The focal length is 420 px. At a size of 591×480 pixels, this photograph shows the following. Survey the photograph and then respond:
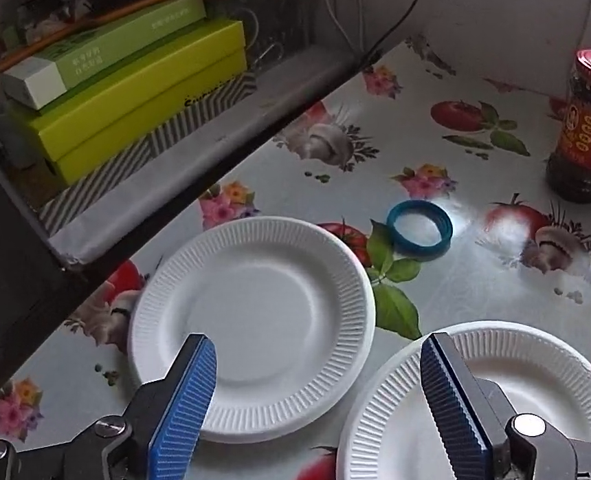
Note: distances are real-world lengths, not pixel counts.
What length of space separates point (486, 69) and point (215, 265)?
1.431 ft

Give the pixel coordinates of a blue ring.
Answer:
(419, 230)

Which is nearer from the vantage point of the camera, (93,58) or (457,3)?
(93,58)

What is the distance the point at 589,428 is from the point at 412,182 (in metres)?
0.26

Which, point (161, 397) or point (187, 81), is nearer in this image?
point (161, 397)

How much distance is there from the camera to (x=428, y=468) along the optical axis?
210mm

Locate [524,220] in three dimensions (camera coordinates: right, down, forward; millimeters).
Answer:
(200, -17, 331)

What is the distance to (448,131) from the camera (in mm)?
433

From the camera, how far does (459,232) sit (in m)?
0.33

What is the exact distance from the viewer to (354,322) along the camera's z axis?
0.889 feet

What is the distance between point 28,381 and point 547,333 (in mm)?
387

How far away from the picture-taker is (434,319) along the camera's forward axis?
28.3 centimetres

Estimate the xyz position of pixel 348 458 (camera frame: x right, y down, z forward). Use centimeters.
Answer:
(2.9, 12.2, 21.4)

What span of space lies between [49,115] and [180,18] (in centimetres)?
19.6

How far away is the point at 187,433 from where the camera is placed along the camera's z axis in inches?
3.49

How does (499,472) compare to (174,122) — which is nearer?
(499,472)

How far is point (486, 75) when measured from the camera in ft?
1.65

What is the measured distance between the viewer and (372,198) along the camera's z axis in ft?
1.22
